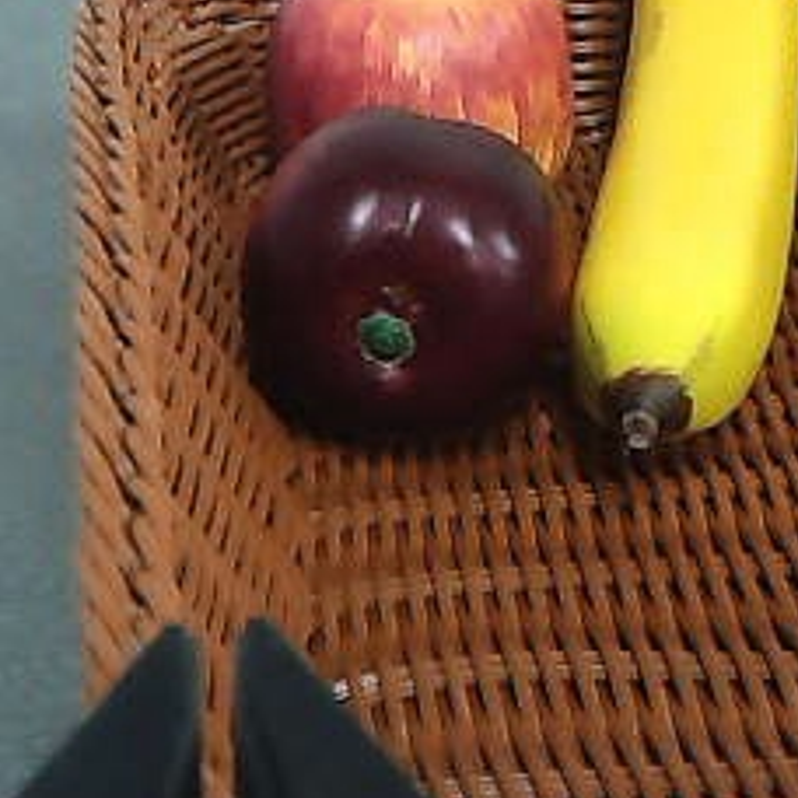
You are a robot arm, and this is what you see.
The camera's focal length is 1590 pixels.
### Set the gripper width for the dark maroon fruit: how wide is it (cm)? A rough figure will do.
I'd put it at 6 cm.

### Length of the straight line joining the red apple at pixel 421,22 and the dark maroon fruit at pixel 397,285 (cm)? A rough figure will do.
The distance is about 7 cm.

